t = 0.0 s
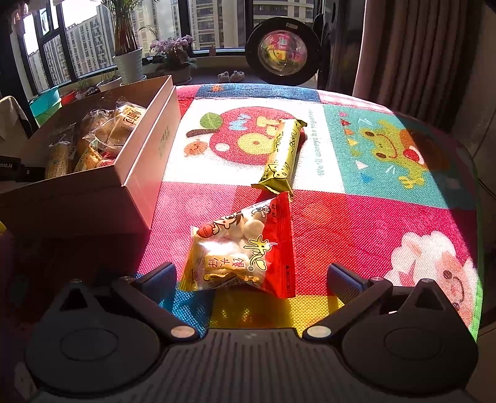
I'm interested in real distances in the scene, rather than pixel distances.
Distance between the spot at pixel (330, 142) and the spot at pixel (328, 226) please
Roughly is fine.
126 mm

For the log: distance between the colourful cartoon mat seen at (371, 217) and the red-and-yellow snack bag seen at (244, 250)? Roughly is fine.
123 mm

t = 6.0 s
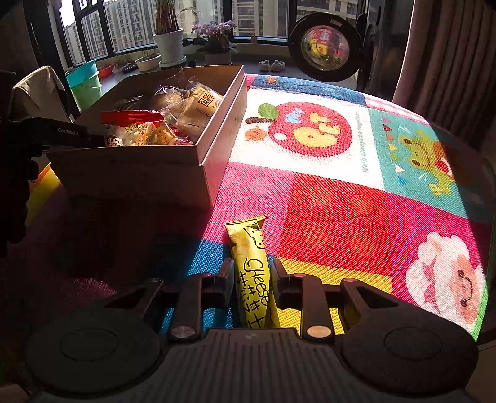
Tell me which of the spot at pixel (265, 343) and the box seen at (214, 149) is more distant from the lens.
the box seen at (214, 149)

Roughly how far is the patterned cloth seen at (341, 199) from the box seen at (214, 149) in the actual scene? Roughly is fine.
127 mm

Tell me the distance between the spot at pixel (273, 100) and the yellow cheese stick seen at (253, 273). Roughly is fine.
293 mm

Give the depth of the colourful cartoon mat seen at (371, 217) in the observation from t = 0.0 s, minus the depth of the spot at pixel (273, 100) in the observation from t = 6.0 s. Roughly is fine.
-151 mm

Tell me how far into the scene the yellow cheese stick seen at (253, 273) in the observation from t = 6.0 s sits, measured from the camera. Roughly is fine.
124 mm

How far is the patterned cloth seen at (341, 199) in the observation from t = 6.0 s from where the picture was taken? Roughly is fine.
213 mm

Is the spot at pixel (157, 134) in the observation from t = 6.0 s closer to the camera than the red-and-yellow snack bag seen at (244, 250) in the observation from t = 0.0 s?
nope

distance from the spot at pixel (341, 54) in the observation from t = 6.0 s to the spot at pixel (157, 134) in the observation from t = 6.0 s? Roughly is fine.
1493 mm

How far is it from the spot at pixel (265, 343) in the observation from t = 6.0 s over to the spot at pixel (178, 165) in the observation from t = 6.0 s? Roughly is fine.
152 mm

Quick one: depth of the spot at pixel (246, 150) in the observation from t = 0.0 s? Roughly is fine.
244 mm

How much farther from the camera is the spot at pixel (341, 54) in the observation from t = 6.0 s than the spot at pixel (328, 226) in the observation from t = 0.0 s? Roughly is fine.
1002 mm

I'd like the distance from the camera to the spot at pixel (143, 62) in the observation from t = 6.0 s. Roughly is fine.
2062 mm

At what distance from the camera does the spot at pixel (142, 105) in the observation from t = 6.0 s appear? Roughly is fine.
251 mm

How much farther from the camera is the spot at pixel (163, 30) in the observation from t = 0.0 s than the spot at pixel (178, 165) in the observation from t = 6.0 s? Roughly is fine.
1653 mm

